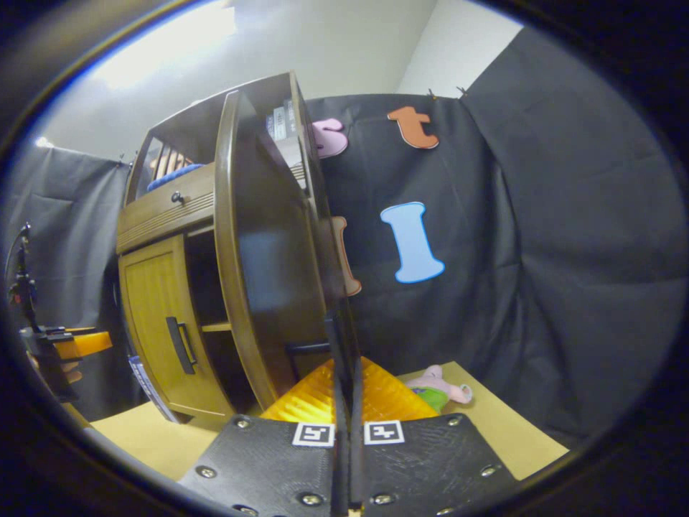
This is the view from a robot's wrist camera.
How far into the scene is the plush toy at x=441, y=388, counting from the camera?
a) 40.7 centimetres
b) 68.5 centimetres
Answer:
a
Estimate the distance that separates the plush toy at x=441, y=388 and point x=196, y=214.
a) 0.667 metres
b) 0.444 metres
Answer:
a
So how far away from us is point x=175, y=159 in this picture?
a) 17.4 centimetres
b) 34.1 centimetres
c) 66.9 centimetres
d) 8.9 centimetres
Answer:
c
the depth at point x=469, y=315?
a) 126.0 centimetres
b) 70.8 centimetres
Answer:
b
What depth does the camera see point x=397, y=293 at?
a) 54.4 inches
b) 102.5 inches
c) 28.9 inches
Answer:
c
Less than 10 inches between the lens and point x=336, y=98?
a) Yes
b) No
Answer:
b
